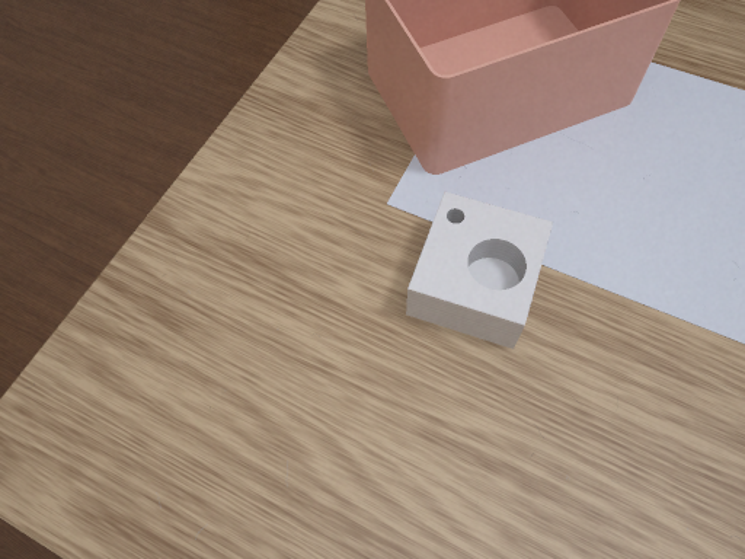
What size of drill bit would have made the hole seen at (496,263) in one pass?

3 centimeters

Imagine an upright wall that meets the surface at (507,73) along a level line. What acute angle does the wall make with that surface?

0 deg

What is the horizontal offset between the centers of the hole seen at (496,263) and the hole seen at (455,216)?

4 centimeters

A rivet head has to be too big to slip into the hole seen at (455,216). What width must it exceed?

1 centimeter

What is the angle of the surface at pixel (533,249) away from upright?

90 deg

